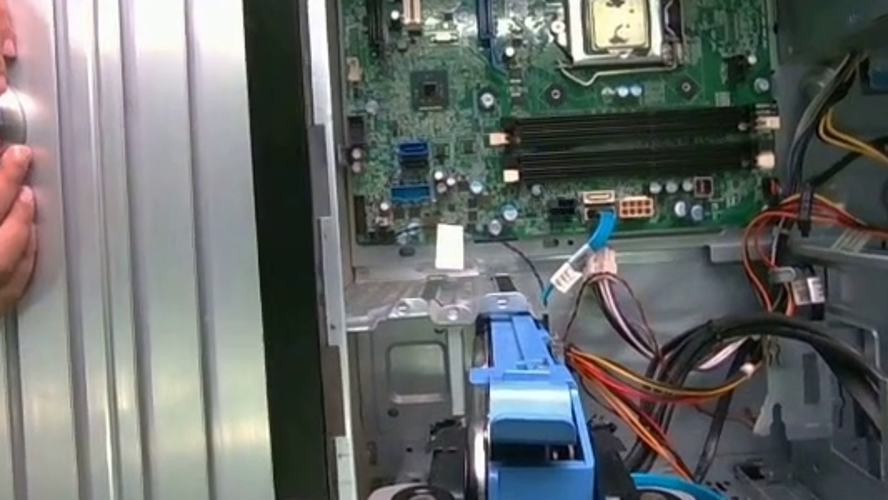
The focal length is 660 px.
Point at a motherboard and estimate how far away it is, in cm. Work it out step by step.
Pixel: (555, 12)
Opposite edges: (341, 35), (766, 16)
Apparent span = √((766 - 341)² + (35 - 16)²) = 425 px
Actual span ≈ 24.8 cm
Depth = focal length · actual span / apparent span = 660 · 24.8 / 425 = 38.5 cm
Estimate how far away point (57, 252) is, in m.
0.402
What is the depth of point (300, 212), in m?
0.225
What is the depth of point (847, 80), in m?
0.365
